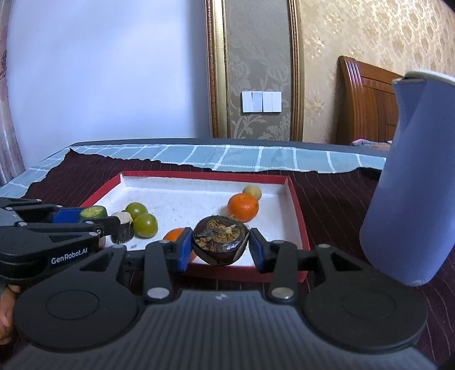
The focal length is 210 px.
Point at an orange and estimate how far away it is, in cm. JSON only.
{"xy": [242, 206], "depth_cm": 28.2}
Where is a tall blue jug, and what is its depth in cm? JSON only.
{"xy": [397, 231], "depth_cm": 16.6}
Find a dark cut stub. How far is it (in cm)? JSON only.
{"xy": [220, 238], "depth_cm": 12.9}
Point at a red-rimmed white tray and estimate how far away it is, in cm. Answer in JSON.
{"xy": [179, 199], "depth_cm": 35.4}
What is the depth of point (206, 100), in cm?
91.6
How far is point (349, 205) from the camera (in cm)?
30.9
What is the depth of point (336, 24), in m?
0.73
